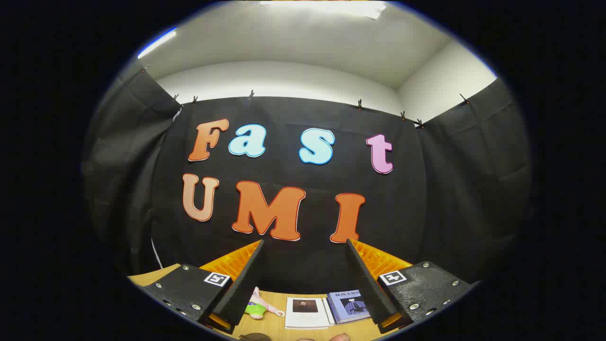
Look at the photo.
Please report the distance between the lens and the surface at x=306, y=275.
673 mm
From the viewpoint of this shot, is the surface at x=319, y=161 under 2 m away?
yes
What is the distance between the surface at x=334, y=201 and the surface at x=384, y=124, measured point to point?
775 mm
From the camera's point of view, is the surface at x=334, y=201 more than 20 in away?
yes
